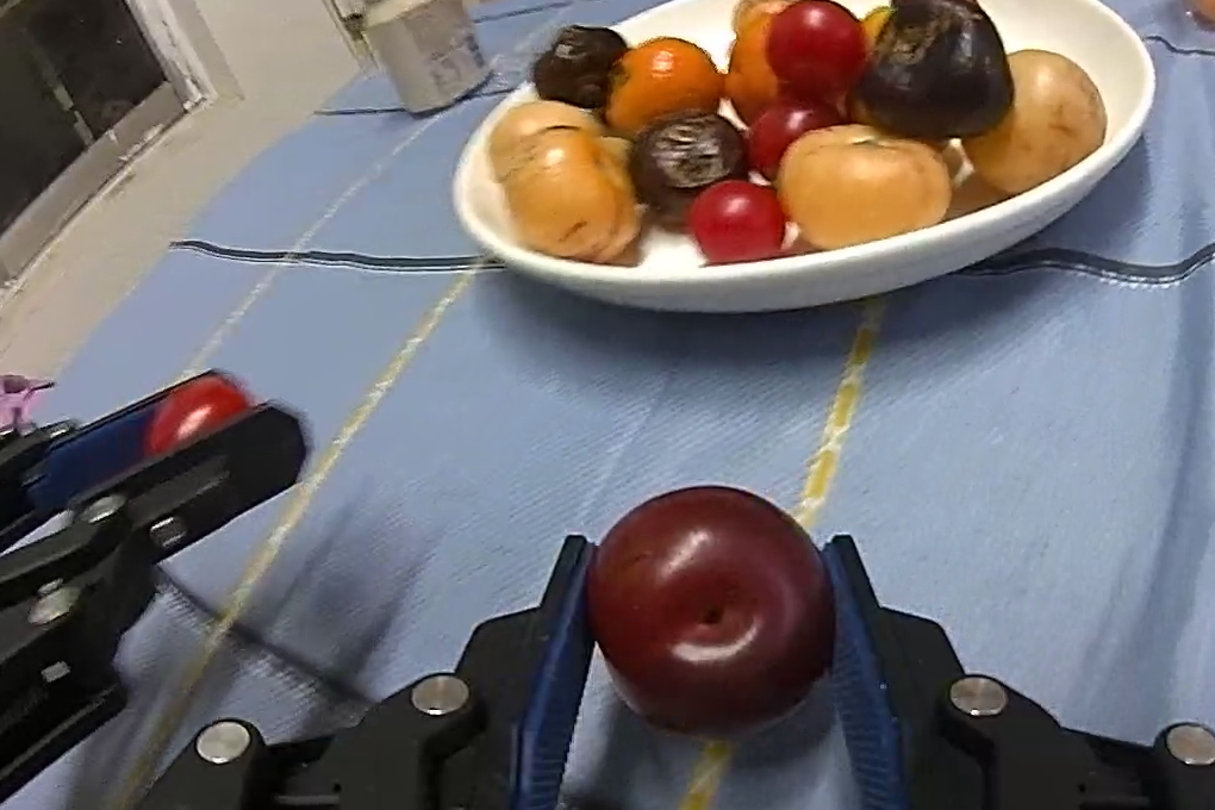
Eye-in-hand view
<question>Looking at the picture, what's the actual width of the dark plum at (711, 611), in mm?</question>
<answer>Looks like 35 mm.</answer>
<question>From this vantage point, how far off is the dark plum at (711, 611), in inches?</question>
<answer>The camera is 4 in from the dark plum at (711, 611).</answer>
